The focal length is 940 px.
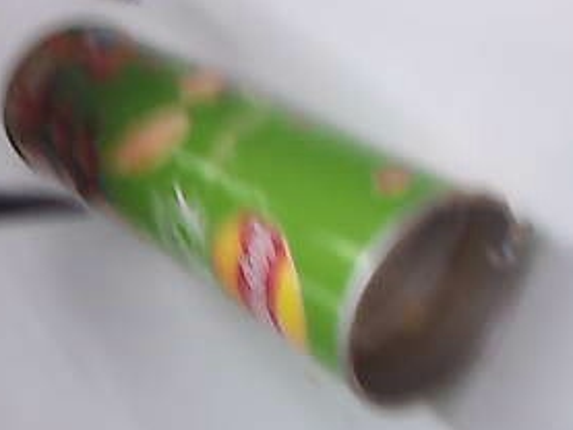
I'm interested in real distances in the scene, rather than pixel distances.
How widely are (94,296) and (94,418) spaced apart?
0.177ft

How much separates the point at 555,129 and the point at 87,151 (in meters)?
0.16

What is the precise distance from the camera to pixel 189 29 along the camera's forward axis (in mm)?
434

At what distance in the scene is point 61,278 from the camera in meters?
0.43

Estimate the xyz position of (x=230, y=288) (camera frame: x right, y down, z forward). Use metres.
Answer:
(-0.016, 0.022, 0.280)

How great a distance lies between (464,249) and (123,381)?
165 mm

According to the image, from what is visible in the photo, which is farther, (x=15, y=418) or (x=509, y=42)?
(x=15, y=418)

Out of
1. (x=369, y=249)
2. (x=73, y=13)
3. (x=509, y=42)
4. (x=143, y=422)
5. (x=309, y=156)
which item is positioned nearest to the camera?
(x=369, y=249)

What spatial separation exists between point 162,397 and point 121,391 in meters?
0.02

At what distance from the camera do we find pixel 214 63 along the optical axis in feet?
1.36

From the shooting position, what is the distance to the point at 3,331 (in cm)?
45.0

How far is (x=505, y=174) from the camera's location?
0.998ft

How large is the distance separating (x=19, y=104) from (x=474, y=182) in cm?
17.7

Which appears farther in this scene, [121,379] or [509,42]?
[121,379]

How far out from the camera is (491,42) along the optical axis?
12.78 inches

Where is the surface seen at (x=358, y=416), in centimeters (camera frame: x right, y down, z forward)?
(2.4, 6.7, 31.1)

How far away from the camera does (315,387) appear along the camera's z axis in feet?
1.07

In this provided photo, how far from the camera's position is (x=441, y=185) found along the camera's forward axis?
25.2 cm

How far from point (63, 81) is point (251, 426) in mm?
143

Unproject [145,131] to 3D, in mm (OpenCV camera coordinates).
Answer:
(-45, -27, 315)

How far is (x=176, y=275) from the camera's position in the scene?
15.25 inches

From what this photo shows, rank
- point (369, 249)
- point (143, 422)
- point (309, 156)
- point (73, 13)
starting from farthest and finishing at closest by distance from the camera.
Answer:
point (73, 13) > point (143, 422) > point (309, 156) > point (369, 249)

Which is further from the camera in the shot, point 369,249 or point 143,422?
point 143,422
